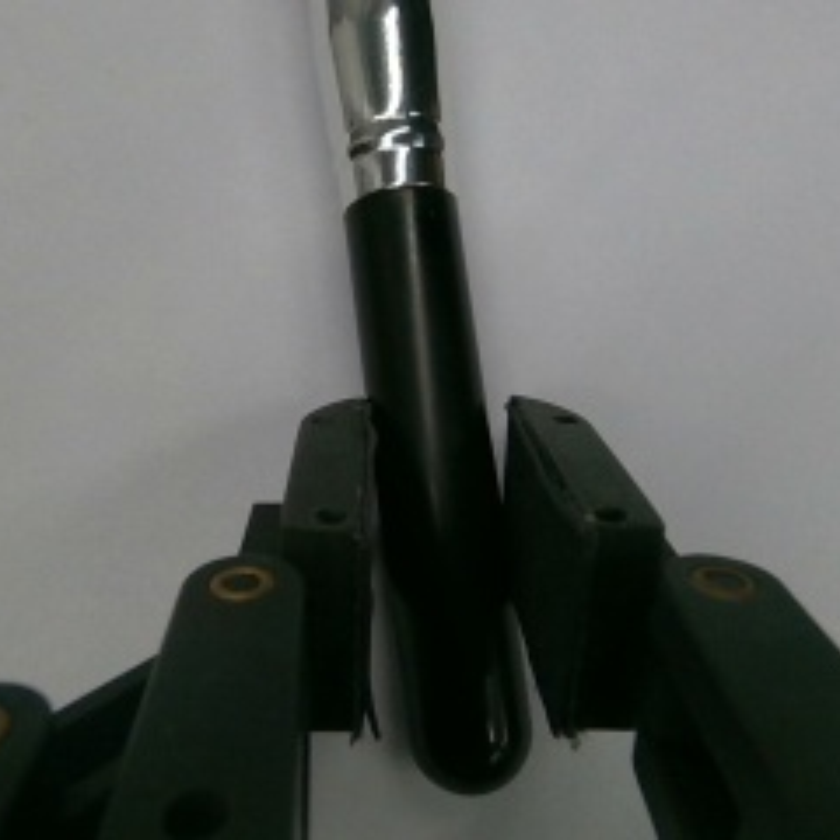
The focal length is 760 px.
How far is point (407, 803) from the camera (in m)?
0.105
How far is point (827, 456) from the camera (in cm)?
11.5
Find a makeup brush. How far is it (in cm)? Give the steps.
Location: (425, 435)
Endpoints: (374, 400), (481, 387)
Span in the image = √((481 - 374)² + (400 - 387)²) = 108 px
Physical span ≈ 1.3 cm
Depth = focal length × physical span / span in the image = 760 × 1.3 / 108 = 9.1 cm
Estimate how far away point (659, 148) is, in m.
0.124
